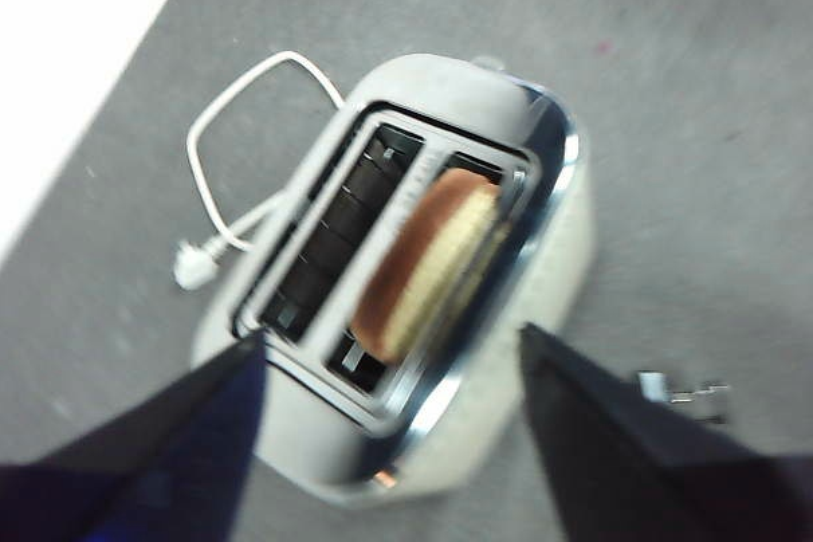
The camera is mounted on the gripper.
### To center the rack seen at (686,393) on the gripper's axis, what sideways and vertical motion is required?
Right by 20.3 cm / down by 19.0 cm.

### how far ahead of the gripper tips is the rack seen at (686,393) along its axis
24.1 cm.

